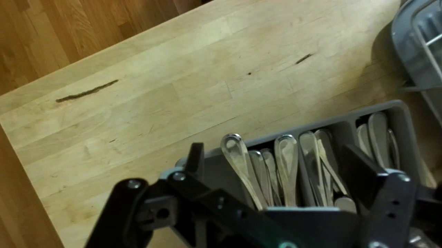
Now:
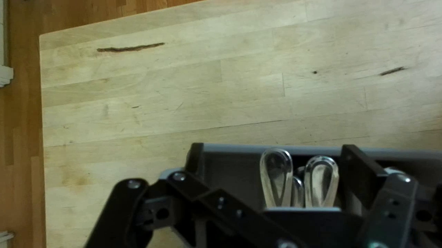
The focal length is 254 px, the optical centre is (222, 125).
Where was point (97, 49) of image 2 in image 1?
[56, 101]
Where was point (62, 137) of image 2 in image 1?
[54, 185]
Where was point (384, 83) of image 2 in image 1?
[300, 69]
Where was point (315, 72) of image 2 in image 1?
[249, 73]
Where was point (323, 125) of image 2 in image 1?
[266, 112]
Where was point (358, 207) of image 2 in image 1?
[302, 166]
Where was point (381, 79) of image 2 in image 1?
[297, 66]
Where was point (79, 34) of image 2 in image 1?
[32, 91]
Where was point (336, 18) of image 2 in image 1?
[253, 26]
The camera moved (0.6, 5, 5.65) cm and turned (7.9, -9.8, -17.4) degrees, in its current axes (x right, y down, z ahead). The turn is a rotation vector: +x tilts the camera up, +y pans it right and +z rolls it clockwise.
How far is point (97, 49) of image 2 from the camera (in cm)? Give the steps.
Match in image 1: (56, 101)
Lens distortion: small
With the camera's turn undone = (56, 101) rotated by (-7.9, 9.8, 17.4) degrees = (122, 99)
Shift in y = 99 - 49 = 50 px
Pixels from centre = 99 - 125 = -26 px
Depth = (focal length × move down - pixels from centre × move ahead) / shift = (254 × 5 - (-26) × 5.65) / 50 = (1270 - (-146.9)) / 50 = 1416.9 / 50 = 28.3 cm
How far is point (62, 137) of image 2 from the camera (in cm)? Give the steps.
Match in image 1: (54, 185)
Lens distortion: small
With the camera's turn undone = (54, 185) rotated by (-7.9, 9.8, 17.4) degrees = (92, 171)
Shift in y = 171 - 137 = 34 px
Pixels from centre = 171 - 125 = 46 px
Depth = (focal length × move down - pixels from centre × move ahead) / shift = (254 × 5 - 46 × 5.65) / 34 = (1270 - 259.9) / 34 = 1010.1 / 34 = 29.7 cm
